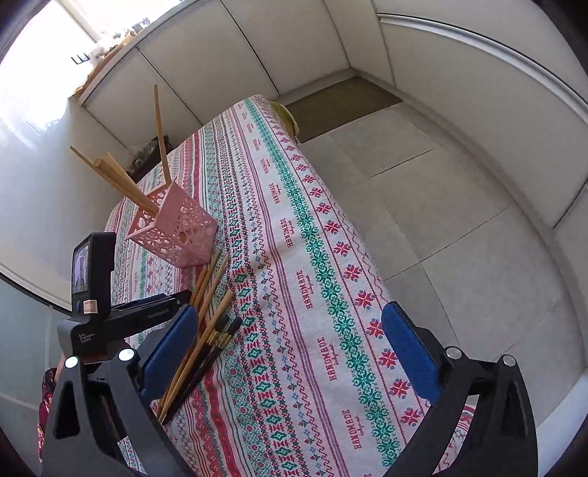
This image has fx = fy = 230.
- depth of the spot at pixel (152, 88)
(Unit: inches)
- 28.9 inches
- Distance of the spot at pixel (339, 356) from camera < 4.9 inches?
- nope
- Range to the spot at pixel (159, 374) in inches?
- 2.5 inches
